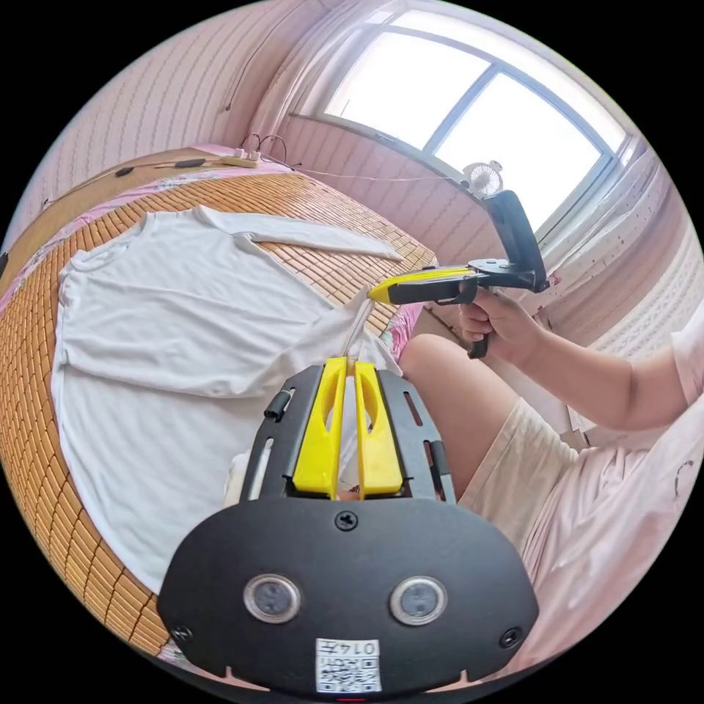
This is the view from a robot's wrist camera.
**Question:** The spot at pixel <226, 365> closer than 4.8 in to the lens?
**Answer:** no

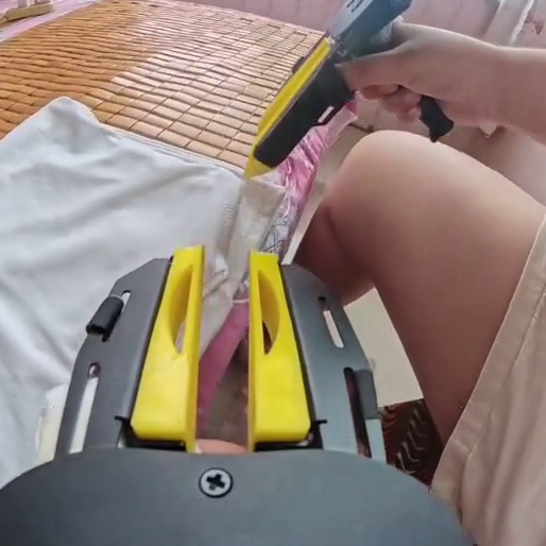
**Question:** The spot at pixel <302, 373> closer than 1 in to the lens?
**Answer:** no

